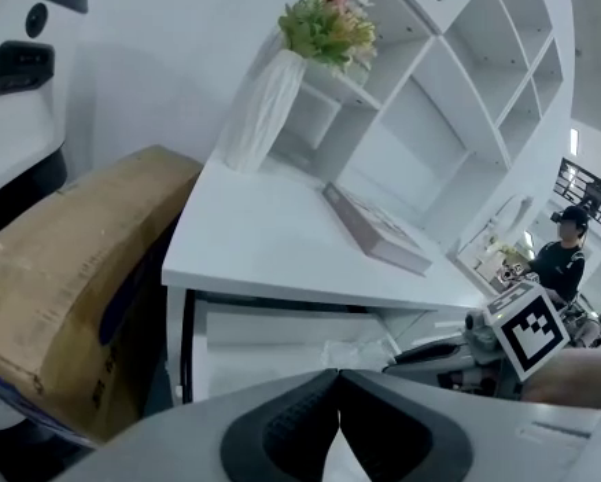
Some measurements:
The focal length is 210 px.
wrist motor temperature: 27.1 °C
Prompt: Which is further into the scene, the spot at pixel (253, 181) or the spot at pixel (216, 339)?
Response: The spot at pixel (253, 181) is further.

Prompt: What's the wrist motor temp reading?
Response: The wrist motor temperature reads 27.1 °C.

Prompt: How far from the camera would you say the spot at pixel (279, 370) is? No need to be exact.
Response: Roughly 30 cm.

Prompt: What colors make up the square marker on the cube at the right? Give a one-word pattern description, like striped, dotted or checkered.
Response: Checkered

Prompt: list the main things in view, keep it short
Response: Desk, open drawer, shelves, vase of flowers, book, cardboard box, marker cube, gripper, person

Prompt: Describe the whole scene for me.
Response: A gripper with dark fingers is in front of a white desk with an open drawer, and white cubby shelves stand on top. A vase of flowers and a book sit on the desk, with a brown cardboard box to the left. On the right there's a cube with a black and white marker, and a person in dark clothing is in the background.

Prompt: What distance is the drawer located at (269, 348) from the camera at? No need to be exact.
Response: It's about 33 cm away.

